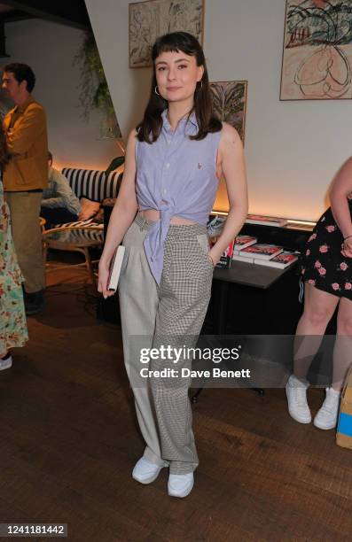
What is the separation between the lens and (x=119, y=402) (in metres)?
2.30

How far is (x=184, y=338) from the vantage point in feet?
5.02

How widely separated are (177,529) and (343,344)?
1081mm

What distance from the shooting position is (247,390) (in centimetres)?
247

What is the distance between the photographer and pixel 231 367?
2.75 m

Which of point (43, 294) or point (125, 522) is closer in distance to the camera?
point (125, 522)

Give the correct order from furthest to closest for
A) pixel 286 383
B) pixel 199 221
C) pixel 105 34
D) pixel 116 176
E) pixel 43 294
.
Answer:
pixel 116 176 → pixel 43 294 → pixel 105 34 → pixel 286 383 → pixel 199 221

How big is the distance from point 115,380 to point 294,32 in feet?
6.75

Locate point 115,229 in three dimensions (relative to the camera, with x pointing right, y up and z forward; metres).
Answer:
(-0.21, 0.15, 1.63)

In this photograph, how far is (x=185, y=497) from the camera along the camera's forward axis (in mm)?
1703

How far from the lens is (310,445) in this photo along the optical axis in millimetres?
2027

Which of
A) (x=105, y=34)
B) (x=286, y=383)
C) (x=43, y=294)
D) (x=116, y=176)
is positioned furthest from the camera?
(x=116, y=176)

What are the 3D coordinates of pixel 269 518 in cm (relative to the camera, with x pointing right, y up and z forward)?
(33, -88, 162)

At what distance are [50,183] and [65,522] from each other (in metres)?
3.73

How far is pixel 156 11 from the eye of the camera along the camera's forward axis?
2.71 m

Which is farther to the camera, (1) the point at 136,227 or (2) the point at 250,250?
(2) the point at 250,250

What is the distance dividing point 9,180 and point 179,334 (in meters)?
2.20

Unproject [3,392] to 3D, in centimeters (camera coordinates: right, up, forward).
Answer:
(-89, -63, 236)

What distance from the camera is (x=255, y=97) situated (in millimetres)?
2572

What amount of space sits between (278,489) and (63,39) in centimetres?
506

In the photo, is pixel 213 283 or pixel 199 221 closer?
pixel 199 221

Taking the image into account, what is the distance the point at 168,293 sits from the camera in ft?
4.90

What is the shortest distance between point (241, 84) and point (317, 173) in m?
0.66
